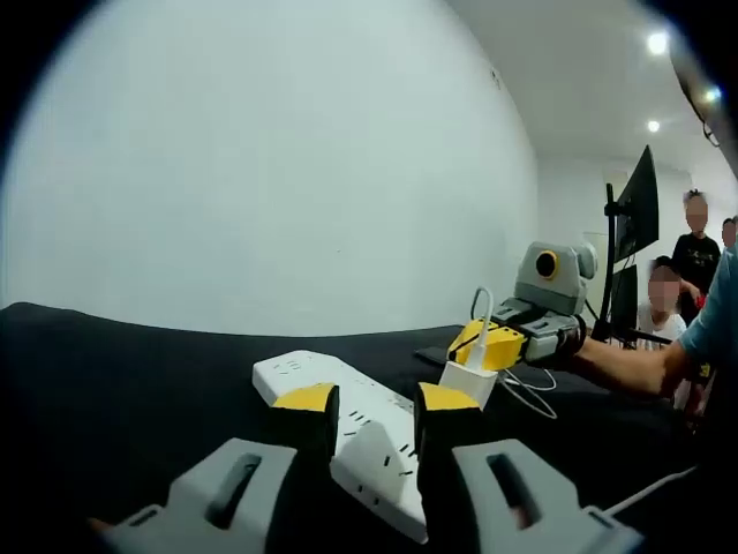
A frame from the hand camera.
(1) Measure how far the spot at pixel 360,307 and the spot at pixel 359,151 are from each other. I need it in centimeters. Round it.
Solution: About 33 centimeters apart.
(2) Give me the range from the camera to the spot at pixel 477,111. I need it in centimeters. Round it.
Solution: Its depth is about 85 centimeters.
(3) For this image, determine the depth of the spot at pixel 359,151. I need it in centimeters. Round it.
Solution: Depth: 45 centimeters.
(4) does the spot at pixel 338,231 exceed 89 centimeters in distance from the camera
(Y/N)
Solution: N.
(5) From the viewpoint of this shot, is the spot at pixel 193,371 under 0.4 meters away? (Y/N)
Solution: Y.
